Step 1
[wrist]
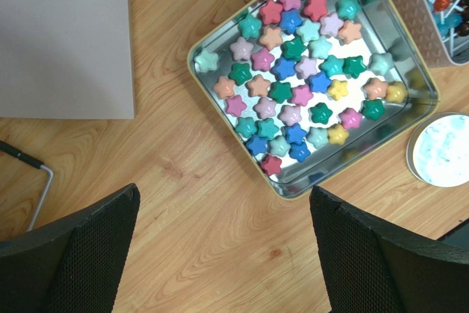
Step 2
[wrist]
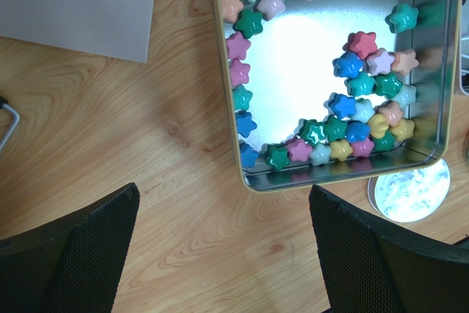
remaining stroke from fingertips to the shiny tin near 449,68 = 12.9 centimetres
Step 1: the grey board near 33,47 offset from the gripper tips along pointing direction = 19.7 centimetres
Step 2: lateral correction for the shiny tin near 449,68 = Right
